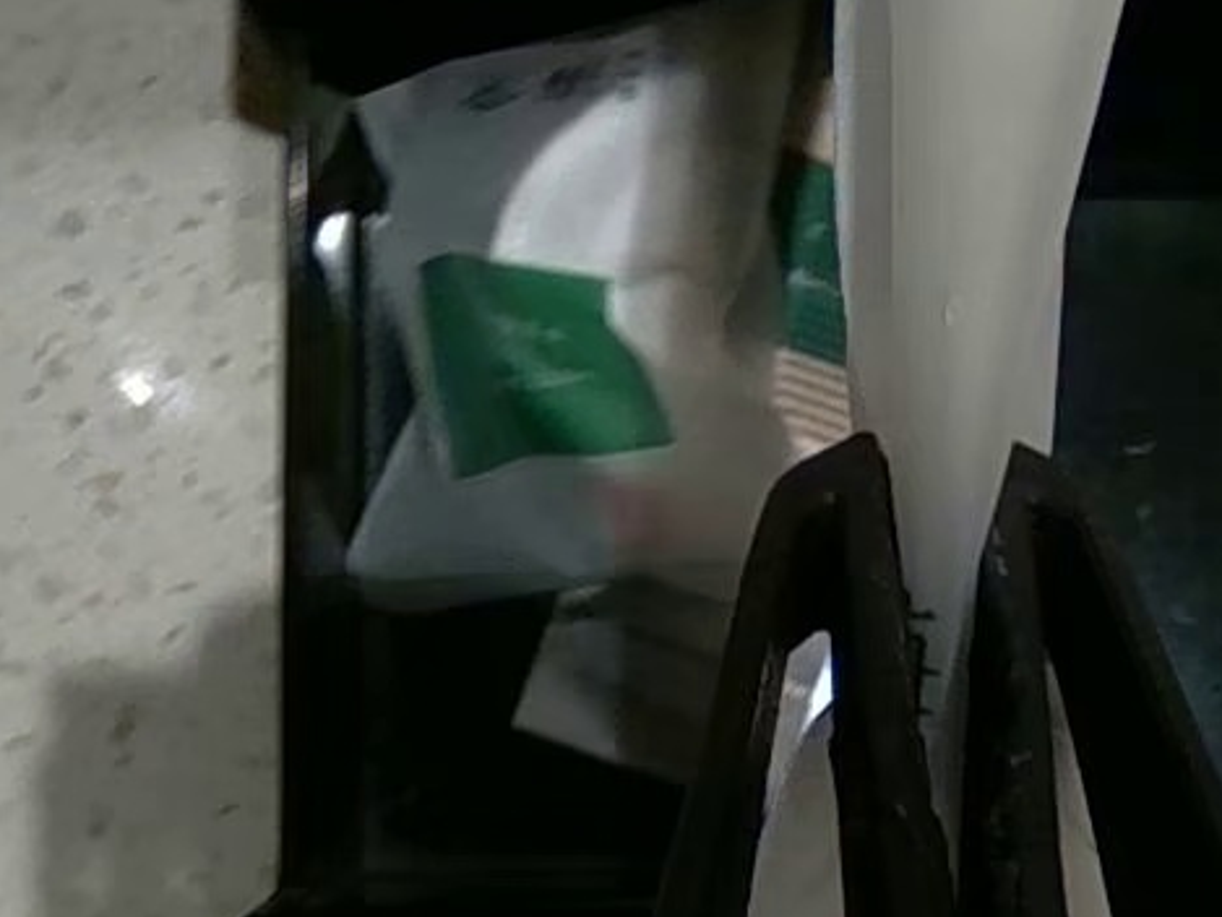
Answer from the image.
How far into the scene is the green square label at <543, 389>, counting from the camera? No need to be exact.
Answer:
Depth: 0.22 meters.
